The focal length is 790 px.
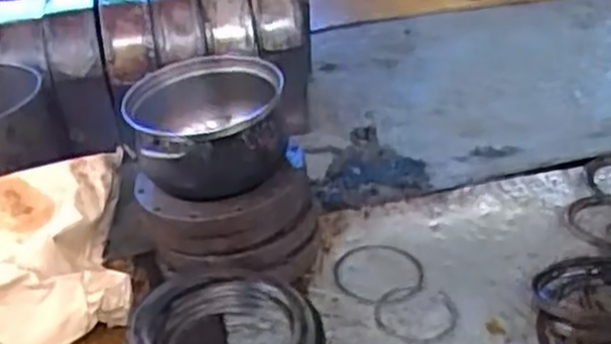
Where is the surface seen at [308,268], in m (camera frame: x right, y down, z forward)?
(0.004, 0.135, 1.104)

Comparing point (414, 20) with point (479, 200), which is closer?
point (479, 200)

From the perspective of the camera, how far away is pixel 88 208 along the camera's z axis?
110.3 centimetres

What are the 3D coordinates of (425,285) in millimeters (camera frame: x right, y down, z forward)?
(166, 157, 1082)

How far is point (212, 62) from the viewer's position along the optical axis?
1128mm

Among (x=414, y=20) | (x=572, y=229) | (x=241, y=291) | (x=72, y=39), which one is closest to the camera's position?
(x=241, y=291)

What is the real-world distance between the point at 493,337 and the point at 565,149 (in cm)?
50.8

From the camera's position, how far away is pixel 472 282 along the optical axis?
3.628ft

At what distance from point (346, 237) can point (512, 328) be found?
0.896 ft

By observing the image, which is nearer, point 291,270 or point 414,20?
point 291,270

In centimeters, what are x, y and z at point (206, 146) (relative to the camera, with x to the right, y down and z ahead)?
(-12.5, -3.2, 99.9)

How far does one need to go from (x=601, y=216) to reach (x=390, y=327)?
425mm

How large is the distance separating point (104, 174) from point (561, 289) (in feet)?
2.17

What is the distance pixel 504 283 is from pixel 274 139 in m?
0.39

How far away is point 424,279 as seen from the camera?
1089mm

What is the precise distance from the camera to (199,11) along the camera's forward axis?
138.8 cm

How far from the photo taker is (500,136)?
4.871 ft

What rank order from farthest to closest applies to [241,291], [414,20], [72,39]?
[414,20]
[72,39]
[241,291]

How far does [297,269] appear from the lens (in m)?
1.09

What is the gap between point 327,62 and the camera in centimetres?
181.0

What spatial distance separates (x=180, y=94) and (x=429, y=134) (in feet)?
1.81

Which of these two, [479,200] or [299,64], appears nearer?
[479,200]

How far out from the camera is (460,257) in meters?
1.15
